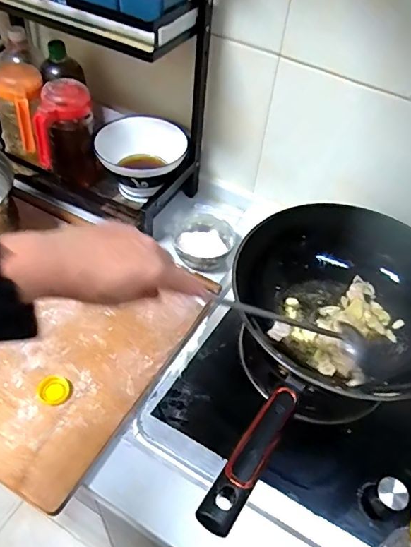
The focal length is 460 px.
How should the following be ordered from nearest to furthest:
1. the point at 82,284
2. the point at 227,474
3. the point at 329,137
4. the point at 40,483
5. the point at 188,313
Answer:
the point at 82,284 → the point at 227,474 → the point at 40,483 → the point at 188,313 → the point at 329,137

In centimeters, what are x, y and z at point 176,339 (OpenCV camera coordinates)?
(-4.6, 10.4, 72.4)

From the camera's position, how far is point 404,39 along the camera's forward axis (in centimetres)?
72.9

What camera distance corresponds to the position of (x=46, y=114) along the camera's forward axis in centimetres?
77.1

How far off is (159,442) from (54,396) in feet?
0.53

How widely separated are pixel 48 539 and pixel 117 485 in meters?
0.81

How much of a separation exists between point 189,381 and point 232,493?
283 millimetres

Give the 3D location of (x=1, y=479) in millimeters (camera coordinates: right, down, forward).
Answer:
(-254, 257, 576)

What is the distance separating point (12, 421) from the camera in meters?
0.62

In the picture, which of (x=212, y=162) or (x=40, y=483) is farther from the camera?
(x=212, y=162)

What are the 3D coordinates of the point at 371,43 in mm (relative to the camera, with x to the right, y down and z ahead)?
(268, -371, 738)

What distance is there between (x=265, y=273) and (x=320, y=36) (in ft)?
1.26

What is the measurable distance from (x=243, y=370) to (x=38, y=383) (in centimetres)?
30.2

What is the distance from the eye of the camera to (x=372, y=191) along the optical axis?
0.92 meters

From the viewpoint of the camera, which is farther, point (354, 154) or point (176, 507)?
point (354, 154)

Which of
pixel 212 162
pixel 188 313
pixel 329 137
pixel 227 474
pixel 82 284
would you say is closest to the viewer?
pixel 82 284

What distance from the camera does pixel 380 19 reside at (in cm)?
71.1

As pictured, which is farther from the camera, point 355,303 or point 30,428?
point 355,303

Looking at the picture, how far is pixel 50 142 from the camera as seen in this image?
82.5 centimetres

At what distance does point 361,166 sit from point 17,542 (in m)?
1.28

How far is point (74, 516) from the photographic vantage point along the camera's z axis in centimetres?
125.7

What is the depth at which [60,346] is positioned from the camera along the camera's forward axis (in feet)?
2.29

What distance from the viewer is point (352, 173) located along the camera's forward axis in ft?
2.97
